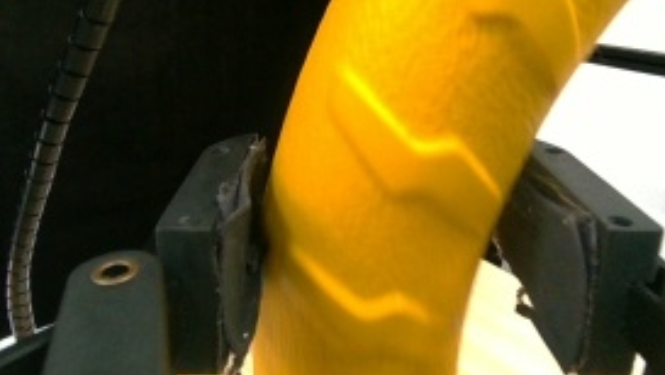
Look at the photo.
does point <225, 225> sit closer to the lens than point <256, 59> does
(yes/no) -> Yes.
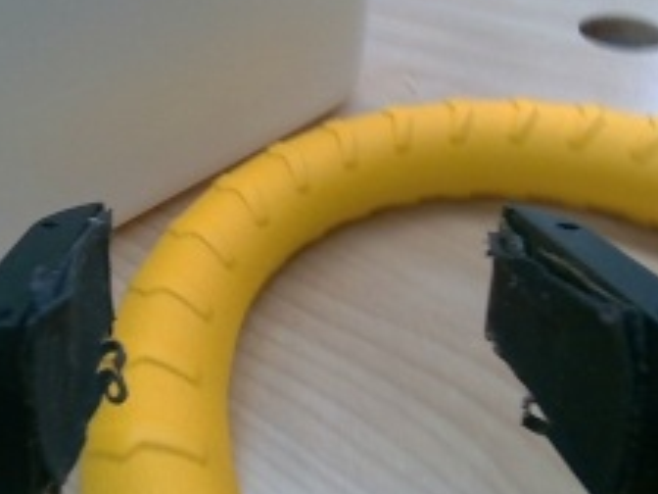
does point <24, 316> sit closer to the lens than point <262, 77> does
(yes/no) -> Yes.
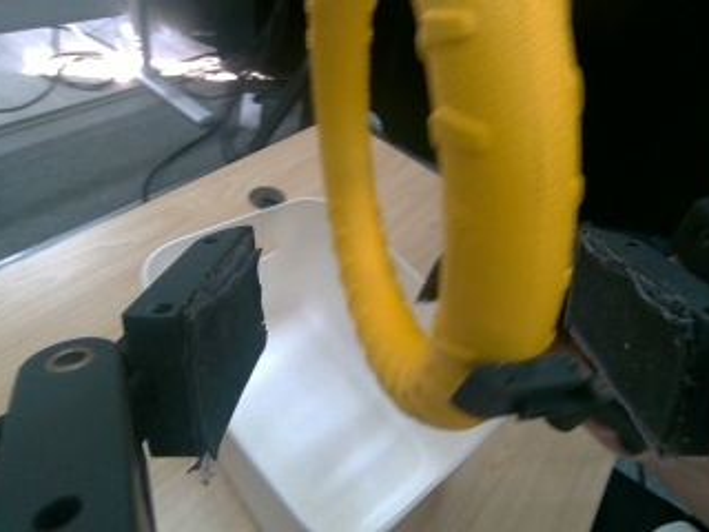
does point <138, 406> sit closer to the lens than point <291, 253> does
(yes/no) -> Yes.
